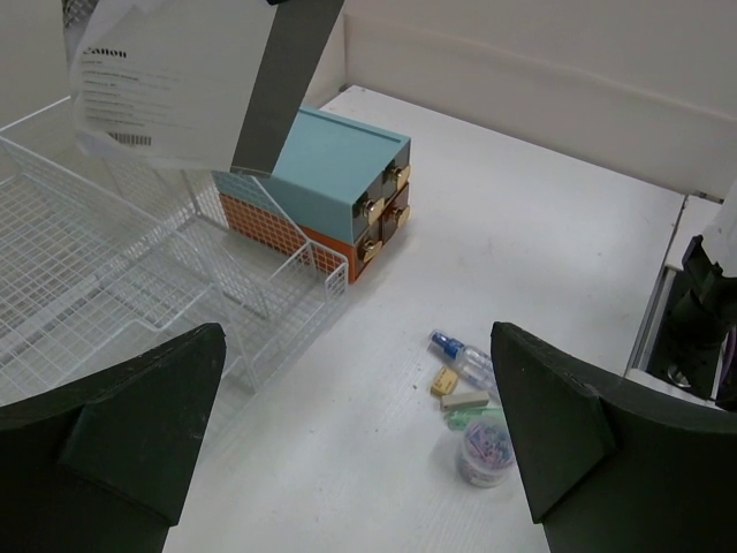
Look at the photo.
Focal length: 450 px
point (469,54) depth value - 0.835 m
point (662,92) depth value - 0.703 m
point (644,376) depth value - 0.545 m
point (472,365) depth value - 0.545 m
point (579,43) depth value - 0.723 m
point (539,236) depth value - 0.704 m
